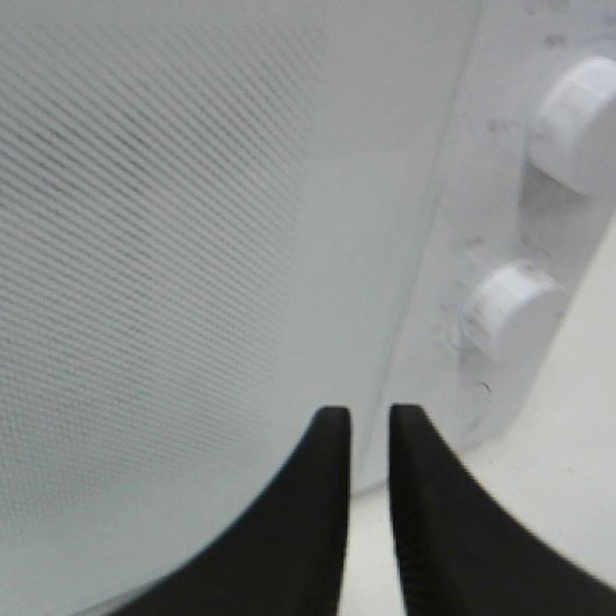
To point right at the round button at (606, 92), I need to shift 6.6 centimetres to the right and 5.9 centimetres up.
The round button at (606, 92) appears at a camera distance of 17.9 centimetres.
